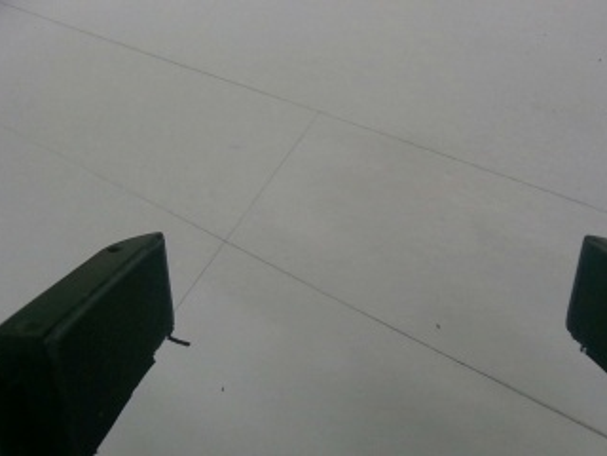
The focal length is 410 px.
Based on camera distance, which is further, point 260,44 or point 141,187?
point 260,44

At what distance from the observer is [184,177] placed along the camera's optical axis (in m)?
0.235

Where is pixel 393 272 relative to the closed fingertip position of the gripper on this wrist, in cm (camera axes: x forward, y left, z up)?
(7.4, -2.5, -1.4)

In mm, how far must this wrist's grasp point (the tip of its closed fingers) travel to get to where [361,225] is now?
90

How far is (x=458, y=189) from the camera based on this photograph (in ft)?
0.654

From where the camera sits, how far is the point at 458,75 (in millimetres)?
234

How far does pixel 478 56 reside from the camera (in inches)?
9.36

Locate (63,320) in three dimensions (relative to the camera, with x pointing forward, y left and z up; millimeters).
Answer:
(63, 35, -14)

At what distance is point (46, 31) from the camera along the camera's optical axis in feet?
1.071

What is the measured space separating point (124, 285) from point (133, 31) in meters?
0.293

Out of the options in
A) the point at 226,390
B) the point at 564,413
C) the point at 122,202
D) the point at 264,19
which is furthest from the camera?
the point at 264,19

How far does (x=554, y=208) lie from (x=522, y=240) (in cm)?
2.4

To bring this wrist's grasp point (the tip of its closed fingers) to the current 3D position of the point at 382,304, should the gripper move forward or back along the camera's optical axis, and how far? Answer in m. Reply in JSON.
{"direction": "forward", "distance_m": 0.069}

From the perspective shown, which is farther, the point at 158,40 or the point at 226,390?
the point at 158,40

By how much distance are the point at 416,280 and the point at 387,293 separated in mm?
14

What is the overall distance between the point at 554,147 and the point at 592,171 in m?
0.021

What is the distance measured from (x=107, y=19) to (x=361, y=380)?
31.9 cm

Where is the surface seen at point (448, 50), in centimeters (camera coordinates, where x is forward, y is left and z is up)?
(24.5, -8.8, 10.8)

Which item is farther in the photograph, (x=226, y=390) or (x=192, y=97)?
(x=192, y=97)

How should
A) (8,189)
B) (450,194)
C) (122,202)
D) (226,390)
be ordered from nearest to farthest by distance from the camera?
(226,390)
(450,194)
(122,202)
(8,189)

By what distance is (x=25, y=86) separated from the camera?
299 mm

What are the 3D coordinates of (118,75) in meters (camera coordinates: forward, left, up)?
(0.288, 0.125, 0.104)

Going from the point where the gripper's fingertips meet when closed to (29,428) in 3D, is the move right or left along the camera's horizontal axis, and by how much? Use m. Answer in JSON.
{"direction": "left", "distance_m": 0.056}

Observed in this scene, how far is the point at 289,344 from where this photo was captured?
180 mm

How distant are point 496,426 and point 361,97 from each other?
0.179 m

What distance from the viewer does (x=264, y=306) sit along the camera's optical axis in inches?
7.51

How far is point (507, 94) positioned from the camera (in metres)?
0.221
